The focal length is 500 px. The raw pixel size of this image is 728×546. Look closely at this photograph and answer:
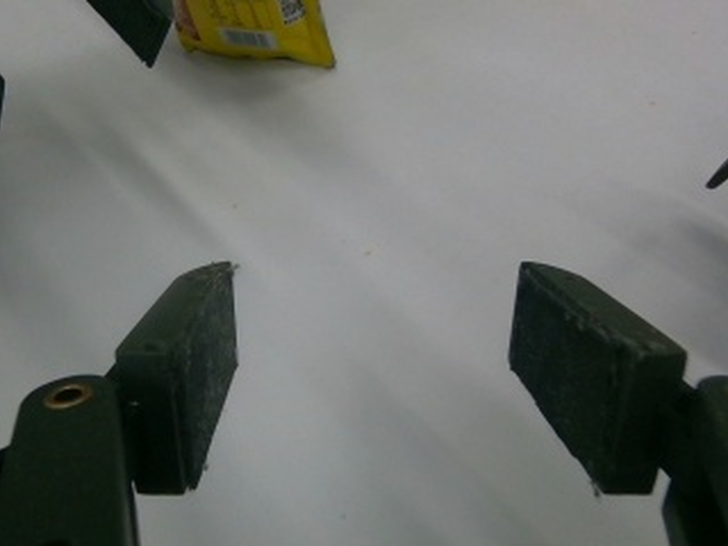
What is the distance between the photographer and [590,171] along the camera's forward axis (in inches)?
8.41

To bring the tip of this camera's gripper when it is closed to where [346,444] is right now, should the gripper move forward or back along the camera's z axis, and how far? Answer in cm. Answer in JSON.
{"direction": "forward", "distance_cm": 4.6}

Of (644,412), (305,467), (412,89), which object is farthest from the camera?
(412,89)

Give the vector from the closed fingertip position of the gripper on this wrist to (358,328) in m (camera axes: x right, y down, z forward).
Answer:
(-0.005, 0.014, 0.069)

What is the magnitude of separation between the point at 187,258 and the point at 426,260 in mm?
100

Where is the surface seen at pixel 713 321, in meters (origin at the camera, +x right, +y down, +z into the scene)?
(0.117, 0.016, 0.172)

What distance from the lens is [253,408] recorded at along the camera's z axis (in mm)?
168

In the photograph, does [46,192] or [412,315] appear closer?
[412,315]

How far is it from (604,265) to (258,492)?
0.477ft

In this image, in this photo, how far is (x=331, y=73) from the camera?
26.8 centimetres

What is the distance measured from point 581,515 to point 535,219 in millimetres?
108

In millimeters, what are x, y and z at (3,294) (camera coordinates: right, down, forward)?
(-156, 9, 204)

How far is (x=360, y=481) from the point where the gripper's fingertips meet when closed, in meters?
0.070

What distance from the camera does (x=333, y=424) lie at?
6.40 inches

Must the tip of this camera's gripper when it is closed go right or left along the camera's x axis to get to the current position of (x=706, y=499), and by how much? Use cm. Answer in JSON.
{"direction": "right", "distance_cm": 4.0}

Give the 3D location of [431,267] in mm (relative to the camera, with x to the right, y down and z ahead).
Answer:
(26, -2, 193)

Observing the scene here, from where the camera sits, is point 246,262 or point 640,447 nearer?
point 640,447

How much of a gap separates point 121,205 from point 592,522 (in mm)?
222

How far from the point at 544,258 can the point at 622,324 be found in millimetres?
119

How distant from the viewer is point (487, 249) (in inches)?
7.71

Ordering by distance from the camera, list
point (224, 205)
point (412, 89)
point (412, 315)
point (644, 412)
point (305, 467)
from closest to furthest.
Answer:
point (644, 412) < point (305, 467) < point (412, 315) < point (224, 205) < point (412, 89)

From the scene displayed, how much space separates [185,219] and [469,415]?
146 millimetres

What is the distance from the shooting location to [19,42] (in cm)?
31.5

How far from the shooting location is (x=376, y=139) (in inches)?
9.28

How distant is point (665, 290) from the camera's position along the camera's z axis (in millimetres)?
180

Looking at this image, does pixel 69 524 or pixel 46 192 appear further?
pixel 46 192

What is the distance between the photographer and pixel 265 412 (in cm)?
16.6
